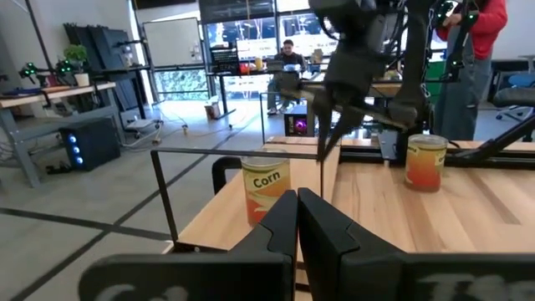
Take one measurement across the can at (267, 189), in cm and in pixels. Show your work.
Physical size ≈ 6.5 cm
Edges: (245, 191), (291, 188)
Apparent size = √((291 - 245)² + (191 - 188)²) = 46 px
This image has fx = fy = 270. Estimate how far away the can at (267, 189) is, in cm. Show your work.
Depth = focal length · physical size / apparent size = 270 · 6.5 / 46 = 38.2 cm
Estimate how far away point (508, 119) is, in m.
3.29
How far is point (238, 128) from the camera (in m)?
3.83
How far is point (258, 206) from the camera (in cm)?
38.0
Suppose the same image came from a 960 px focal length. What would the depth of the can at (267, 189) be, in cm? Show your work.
Depth = focal length · physical size / apparent size = 960 · 6.5 / 46 = 135.7 cm
